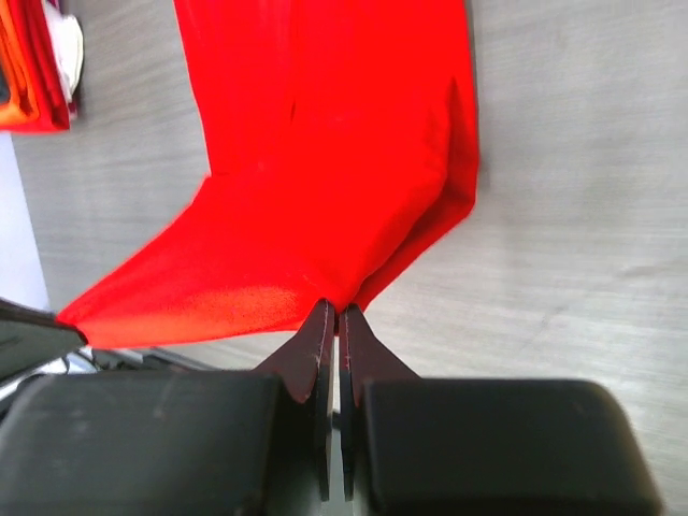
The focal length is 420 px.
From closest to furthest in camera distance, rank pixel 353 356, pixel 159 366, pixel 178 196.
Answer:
pixel 353 356
pixel 178 196
pixel 159 366

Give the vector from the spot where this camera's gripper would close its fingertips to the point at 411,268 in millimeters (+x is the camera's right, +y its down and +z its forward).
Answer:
(49, -10, 150)

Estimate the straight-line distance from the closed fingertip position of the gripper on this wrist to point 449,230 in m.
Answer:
0.14

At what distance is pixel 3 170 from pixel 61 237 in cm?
16.7

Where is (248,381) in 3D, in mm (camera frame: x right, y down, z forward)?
(-8, 10, 34)

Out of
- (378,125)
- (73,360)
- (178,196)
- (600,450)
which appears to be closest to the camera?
(600,450)

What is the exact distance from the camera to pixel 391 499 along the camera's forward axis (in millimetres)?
29

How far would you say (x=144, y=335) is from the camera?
0.869 feet

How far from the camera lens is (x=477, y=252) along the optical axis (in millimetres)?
269

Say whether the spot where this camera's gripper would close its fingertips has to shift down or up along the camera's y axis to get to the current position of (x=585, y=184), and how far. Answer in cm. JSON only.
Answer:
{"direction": "up", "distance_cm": 5.8}

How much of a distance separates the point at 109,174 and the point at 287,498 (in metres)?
0.55

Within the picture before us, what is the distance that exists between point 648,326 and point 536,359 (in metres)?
0.06

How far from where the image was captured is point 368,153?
275 mm

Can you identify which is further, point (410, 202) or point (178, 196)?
point (178, 196)

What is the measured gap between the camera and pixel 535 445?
31 millimetres

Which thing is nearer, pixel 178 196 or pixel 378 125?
pixel 378 125

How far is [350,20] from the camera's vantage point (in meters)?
0.27

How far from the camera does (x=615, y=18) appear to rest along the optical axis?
20.4 centimetres

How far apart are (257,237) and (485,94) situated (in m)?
0.17

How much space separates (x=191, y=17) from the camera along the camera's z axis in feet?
1.16

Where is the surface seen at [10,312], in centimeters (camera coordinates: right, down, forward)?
(-22.0, 3.6, 27.3)

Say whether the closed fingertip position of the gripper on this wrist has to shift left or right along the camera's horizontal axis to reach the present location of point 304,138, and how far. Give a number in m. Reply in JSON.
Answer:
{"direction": "left", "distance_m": 0.028}

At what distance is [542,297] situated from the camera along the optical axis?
9.96 inches

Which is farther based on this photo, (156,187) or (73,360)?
(73,360)

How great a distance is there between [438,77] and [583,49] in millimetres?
77

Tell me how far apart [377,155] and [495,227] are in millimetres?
86

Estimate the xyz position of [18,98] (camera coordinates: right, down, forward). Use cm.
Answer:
(-35.2, -17.1, 44.8)
